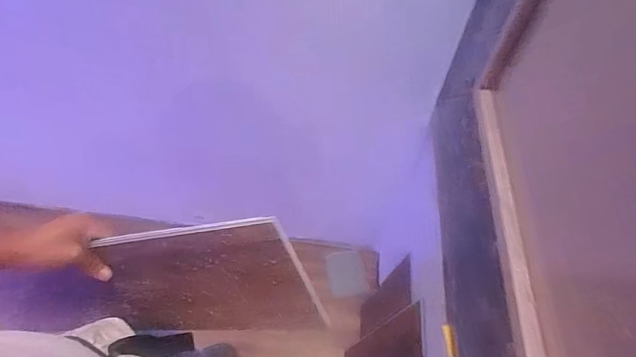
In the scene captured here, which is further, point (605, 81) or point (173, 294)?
point (605, 81)

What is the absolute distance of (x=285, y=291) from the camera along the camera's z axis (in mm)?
470

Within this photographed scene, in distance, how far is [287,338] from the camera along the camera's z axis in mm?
1345

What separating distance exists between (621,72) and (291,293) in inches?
23.06

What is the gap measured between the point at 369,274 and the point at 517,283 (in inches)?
41.53

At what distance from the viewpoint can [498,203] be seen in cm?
47.3

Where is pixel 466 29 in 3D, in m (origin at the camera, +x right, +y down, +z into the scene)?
(0.278, -0.280, 0.720)

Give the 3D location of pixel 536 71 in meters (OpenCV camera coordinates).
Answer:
(0.339, -0.166, 0.597)

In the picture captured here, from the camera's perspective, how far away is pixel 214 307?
525 millimetres

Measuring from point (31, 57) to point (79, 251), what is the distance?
843mm

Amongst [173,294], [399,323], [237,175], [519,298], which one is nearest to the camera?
[519,298]

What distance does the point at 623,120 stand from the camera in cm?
62.3

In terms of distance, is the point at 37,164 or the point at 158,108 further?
the point at 37,164

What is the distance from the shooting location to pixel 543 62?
1.923 ft

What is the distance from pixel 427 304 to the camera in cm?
89.3

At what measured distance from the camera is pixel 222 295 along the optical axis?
50.5 cm

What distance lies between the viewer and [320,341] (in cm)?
133.5

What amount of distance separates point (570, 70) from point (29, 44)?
1.237 m

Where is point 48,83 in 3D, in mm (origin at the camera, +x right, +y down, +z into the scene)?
(-796, -280, 1119)

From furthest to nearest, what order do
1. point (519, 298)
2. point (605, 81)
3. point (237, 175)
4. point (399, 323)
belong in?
point (237, 175) > point (399, 323) > point (605, 81) > point (519, 298)

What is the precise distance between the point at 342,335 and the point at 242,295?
1.020 meters

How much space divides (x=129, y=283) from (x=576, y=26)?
2.390ft
